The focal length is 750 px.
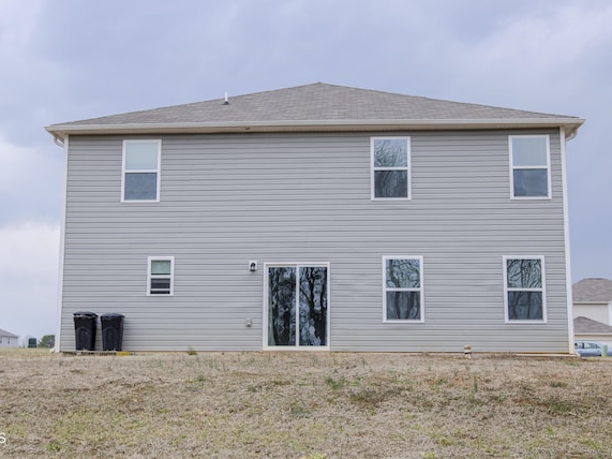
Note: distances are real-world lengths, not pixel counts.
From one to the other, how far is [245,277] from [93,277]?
10.4 feet

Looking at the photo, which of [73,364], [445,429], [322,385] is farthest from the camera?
[73,364]

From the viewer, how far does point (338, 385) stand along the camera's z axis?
9121mm

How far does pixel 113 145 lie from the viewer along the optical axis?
52.4 feet

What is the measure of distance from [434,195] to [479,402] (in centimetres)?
758

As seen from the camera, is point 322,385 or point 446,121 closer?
point 322,385

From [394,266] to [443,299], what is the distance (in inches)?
46.3

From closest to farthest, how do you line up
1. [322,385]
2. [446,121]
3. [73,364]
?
[322,385] < [73,364] < [446,121]

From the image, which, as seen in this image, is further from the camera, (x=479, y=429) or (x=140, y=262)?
(x=140, y=262)

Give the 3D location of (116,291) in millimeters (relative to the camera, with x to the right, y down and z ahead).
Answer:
(-3911, 1271, 15457)

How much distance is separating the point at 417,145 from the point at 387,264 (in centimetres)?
259

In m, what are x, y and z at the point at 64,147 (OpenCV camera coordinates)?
(-5.15, -1.75, 16.02)

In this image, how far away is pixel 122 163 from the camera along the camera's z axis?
625 inches

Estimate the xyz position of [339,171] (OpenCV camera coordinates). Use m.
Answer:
(0.69, -1.22, 15.58)

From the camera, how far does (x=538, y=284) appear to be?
15.0 metres

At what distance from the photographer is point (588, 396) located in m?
8.66

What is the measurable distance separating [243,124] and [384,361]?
6.05 m

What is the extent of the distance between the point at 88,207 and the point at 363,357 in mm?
6705

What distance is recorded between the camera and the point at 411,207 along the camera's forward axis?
606 inches

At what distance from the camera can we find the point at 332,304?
15198 mm

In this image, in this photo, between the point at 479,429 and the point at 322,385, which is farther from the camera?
the point at 322,385

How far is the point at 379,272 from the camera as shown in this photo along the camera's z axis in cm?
1521

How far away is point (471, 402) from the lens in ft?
27.4
